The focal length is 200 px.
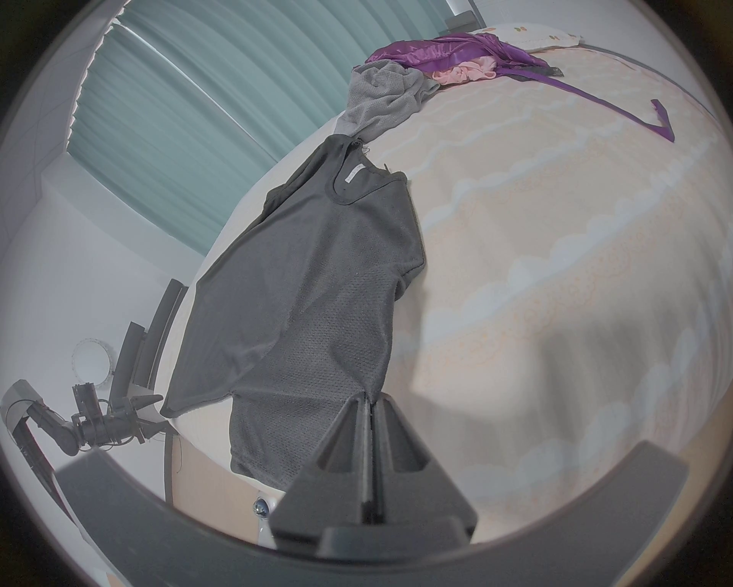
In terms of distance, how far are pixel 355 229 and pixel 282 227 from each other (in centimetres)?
16.8

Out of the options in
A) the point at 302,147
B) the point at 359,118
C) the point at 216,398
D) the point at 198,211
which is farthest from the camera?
the point at 198,211

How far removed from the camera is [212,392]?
20.7cm

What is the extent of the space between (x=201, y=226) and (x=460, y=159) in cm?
255.1

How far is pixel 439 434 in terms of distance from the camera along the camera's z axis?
7.2cm

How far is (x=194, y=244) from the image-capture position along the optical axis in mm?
1896

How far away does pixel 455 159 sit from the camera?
0.149 meters

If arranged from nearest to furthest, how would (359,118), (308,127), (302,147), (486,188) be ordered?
(486,188), (359,118), (302,147), (308,127)

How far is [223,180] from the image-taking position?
1.366 m

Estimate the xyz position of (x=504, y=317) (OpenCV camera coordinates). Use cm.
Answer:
(6.4, 1.1, 8.0)

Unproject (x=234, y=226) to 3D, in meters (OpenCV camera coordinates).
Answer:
(-0.532, -0.270, 0.678)

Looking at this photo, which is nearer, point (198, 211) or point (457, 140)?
point (457, 140)

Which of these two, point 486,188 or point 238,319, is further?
point 238,319

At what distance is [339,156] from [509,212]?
29.1 centimetres

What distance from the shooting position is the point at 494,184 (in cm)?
11.5

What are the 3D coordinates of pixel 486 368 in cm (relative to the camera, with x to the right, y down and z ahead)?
(5.2, 3.3, 7.5)

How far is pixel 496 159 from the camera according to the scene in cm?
12.4

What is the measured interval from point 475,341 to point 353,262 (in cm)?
10.7

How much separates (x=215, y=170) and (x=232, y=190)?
23.9 cm

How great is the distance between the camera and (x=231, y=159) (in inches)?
48.45

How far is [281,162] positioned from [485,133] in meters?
1.103

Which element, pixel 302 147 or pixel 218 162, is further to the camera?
pixel 218 162

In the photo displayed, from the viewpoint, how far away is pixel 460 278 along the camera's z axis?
102 millimetres
